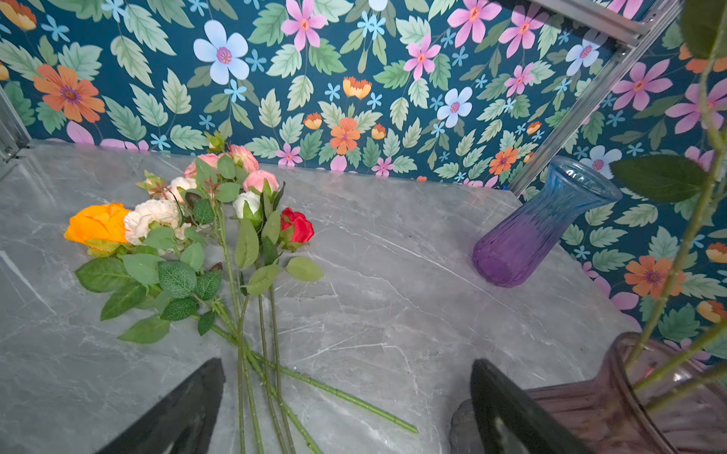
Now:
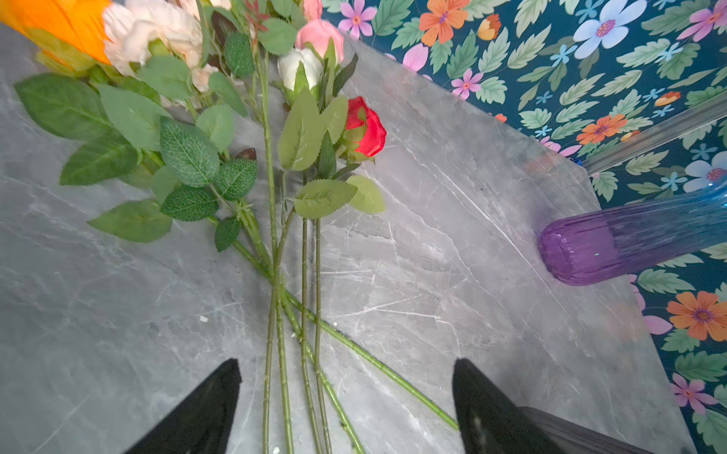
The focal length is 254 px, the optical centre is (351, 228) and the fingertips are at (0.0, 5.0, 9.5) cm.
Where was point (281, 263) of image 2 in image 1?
[244, 331]
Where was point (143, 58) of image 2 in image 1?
[146, 233]
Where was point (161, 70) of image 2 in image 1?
[157, 235]
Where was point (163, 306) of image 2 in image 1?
[166, 382]
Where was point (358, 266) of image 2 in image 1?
[309, 321]
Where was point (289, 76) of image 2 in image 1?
[240, 210]
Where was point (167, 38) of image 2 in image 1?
[159, 219]
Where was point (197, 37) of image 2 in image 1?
[176, 211]
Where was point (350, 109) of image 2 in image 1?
[282, 217]
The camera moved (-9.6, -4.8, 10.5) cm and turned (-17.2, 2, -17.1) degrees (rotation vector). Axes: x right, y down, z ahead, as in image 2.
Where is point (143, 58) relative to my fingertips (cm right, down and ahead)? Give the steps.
In image 1: (146, 233)
Lens distortion: small, but non-square pixels can throw off triangulation
Depth by eye: about 18.6 cm
Right of the camera: about -15.3 cm
Down from the camera: about -11.8 cm
From the fingertips = (right, down, depth) - fingertips = (-15.3, -11.8, 18.6) - (0.0, 5.0, 9.5) = (-15.3, -16.8, 9.1) cm
Between the fingers? no
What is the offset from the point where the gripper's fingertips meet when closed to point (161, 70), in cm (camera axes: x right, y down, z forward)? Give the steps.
In image 1: (157, 235)
Lens distortion: small, but non-square pixels can throw off triangulation
Depth by eye: about 19.6 cm
Right of the camera: about -14.6 cm
Down from the camera: about -11.5 cm
From the fingertips = (right, down, depth) - fingertips = (-14.6, -11.5, 19.6) - (0.0, 5.0, 9.5) = (-14.6, -16.5, 10.1) cm
Between the fingers? no
